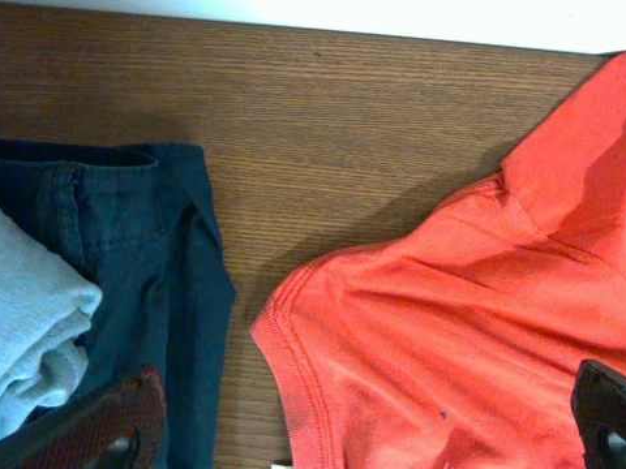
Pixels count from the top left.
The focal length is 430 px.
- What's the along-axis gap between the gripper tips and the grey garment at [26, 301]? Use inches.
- The grey garment at [26, 301] is 2.3 in ahead.
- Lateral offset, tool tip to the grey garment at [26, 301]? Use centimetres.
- 12.7 cm left, roughly.
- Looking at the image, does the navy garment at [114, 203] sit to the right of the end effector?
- No
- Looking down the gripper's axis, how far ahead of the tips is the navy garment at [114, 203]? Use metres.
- About 0.104 m.
